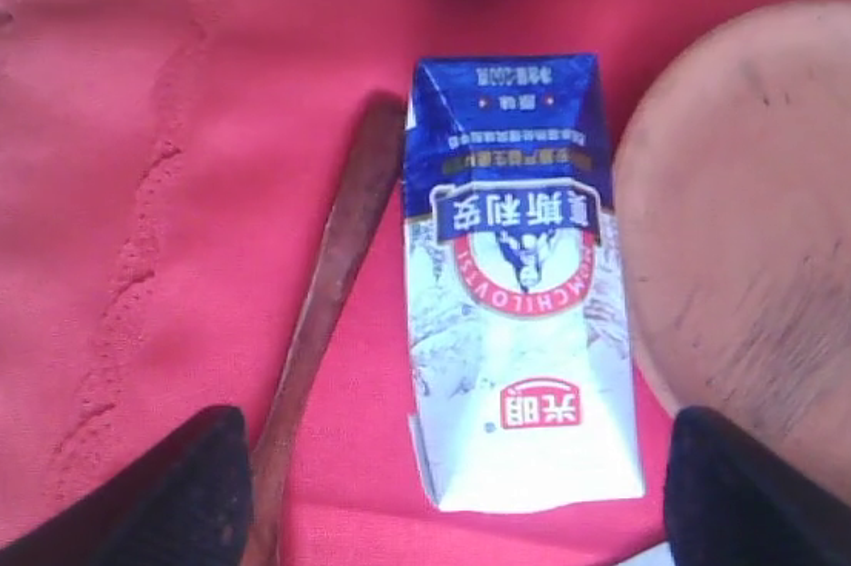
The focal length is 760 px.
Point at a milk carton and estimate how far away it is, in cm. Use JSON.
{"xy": [522, 425], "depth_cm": 15.6}
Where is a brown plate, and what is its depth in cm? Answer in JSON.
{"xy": [785, 156], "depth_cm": 22.1}
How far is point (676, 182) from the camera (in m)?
0.21
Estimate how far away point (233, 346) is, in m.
0.20
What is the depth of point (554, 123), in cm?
17.3
